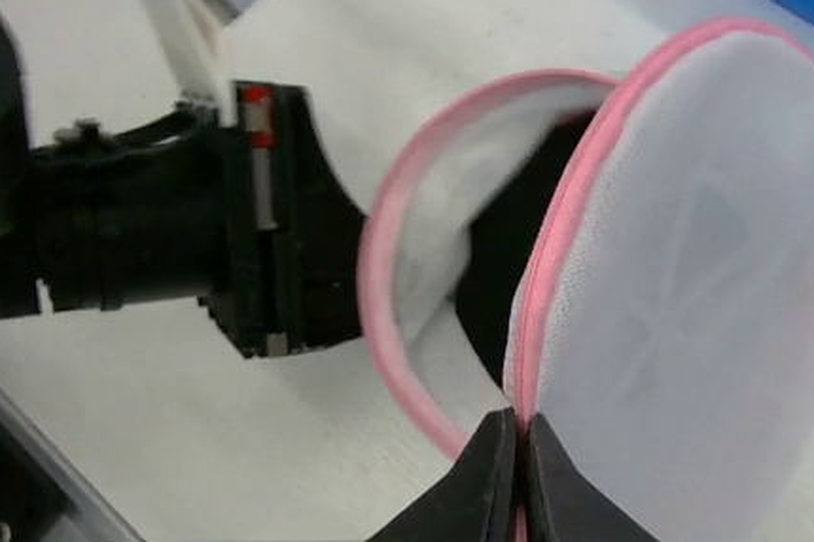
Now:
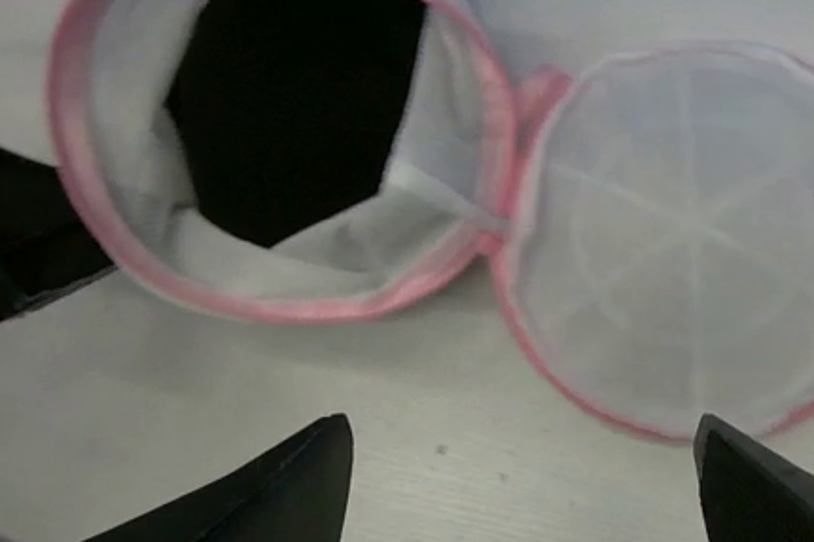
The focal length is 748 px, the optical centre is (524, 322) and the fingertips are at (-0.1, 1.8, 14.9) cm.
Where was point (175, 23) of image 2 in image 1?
[509, 158]
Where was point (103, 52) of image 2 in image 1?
[448, 156]
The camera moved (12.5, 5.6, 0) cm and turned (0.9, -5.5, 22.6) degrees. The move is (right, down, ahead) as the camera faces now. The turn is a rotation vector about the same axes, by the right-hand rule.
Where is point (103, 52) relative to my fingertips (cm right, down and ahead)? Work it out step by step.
Same point in image 1: (448, 156)
Lens distortion: small
With the camera's turn undone = (448, 156) rotated by (-0.9, 5.5, -22.6) degrees = (463, 197)
Disparity in x = 463 - 103 = 360 px
Pixels from centre = 463 - 524 = -61 px
Depth = (focal length * move right - pixels from centre * move ahead) / disparity = (748 * 12.5 - (-61) * 0) / 360 = (9350 - 0) / 360 = 9350 / 360 = 26.0 cm
Right of the camera ≈ -14.9 cm
Down from the camera ≈ -9.5 cm
From the fingertips = (right, down, depth) - fingertips = (-14.9, -9.5, 26.0) - (-0.1, 1.8, 14.9) = (-14.8, -11.3, 11.1) cm
Between the fingers? no
